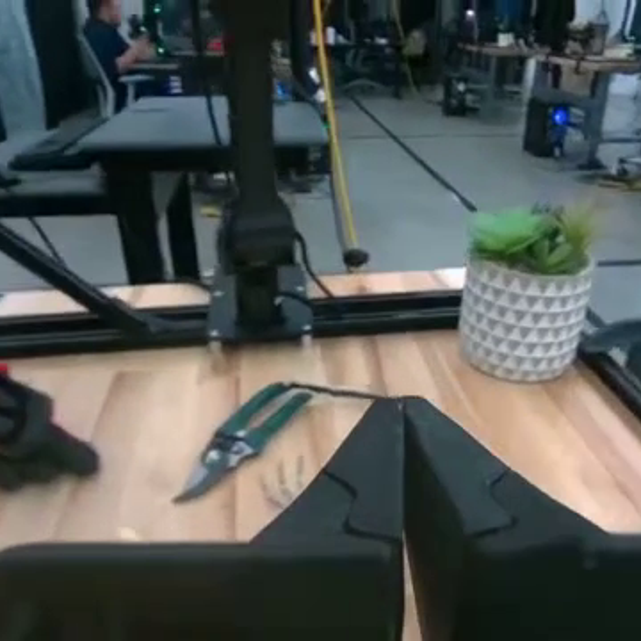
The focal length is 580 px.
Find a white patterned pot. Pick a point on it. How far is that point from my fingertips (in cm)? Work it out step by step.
Where the fingertips would meet: pixel (400, 423), depth ≈ 10.9 cm
White patterned pot: pixel (520, 308), depth ≈ 58.0 cm
Forward = object depth − fingertip depth = 58.0 − 10.9 = 47.1 cm
Right of the fingertips ≈ 16.7 cm
Down from the fingertips ≈ -3.4 cm
Straight-line distance = √(forward² + right² + down²) = √(47.1² + 16.7² + (-3.4)²) = 50.1 cm
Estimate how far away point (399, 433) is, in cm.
8.7
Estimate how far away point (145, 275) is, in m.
1.189
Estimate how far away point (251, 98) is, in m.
0.546
